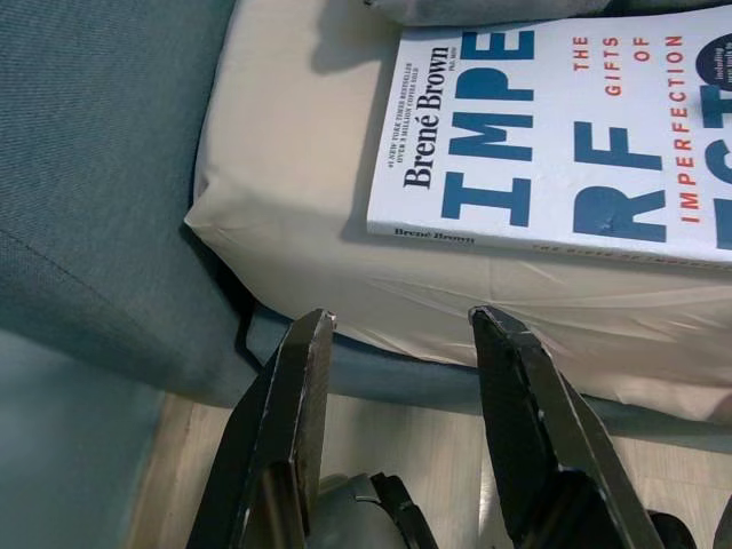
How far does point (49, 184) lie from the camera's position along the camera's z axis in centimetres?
17.7

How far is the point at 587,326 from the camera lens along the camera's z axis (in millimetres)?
241

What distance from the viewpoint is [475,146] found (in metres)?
0.226

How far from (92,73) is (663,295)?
0.885 ft

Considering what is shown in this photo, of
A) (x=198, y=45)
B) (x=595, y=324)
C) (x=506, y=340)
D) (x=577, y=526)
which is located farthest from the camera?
(x=198, y=45)

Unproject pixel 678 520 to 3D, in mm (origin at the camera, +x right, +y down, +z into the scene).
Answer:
(366, 290, 546)

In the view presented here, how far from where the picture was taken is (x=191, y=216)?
0.249 meters

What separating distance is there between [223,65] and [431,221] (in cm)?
15.9

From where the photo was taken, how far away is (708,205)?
208 mm

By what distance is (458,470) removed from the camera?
1.853ft

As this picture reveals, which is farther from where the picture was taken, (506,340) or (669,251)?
(669,251)

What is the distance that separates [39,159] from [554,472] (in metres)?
0.194

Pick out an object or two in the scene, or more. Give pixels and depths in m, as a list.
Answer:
- book [550, 125]: 0.228 m

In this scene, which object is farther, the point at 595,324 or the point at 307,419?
the point at 595,324

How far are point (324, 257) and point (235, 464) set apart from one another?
0.182m

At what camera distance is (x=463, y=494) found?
55.5 cm

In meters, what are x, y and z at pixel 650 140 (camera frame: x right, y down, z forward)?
(0.135, -0.065, 0.221)

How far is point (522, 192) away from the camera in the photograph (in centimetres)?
21.6
